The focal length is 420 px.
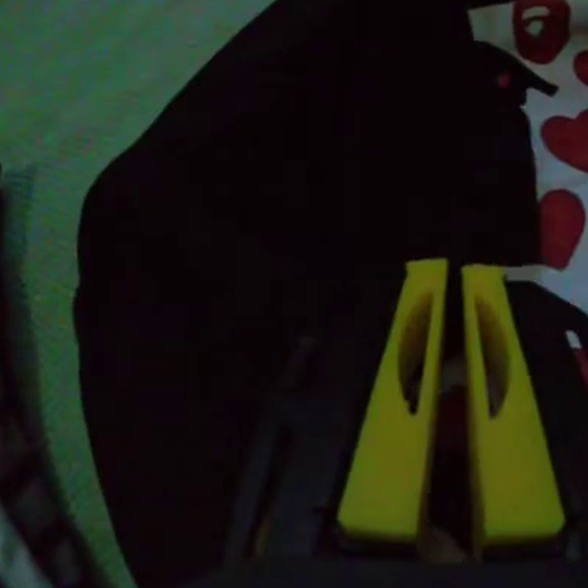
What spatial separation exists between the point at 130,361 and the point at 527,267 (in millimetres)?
245

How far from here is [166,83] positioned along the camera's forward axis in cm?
32.0

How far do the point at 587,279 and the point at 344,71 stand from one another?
7.67 inches

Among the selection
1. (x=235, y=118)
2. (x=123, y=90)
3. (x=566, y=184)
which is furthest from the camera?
(x=123, y=90)

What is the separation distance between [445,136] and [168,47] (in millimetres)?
258

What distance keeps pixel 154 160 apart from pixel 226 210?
6.7cm

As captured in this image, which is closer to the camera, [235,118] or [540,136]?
[540,136]

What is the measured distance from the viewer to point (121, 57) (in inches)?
13.98

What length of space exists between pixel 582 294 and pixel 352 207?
0.139 metres

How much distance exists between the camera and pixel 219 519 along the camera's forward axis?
23.7 cm

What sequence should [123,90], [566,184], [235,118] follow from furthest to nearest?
[123,90] > [235,118] > [566,184]

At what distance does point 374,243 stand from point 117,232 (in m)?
0.174

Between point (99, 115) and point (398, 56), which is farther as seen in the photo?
point (99, 115)

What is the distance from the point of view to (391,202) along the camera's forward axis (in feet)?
0.761

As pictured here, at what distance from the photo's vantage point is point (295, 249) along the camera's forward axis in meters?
0.248

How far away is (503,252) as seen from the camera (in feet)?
0.664

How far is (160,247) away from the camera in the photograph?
27.2 cm

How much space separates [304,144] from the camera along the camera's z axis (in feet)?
0.834

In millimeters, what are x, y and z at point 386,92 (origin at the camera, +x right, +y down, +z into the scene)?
(50, -125, 239)

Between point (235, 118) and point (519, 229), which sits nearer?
point (519, 229)

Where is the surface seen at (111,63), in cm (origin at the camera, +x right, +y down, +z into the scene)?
(-18.7, -20.5, 35.9)

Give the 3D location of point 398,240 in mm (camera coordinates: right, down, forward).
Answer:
(57, -30, 226)

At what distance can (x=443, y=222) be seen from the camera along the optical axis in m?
0.218
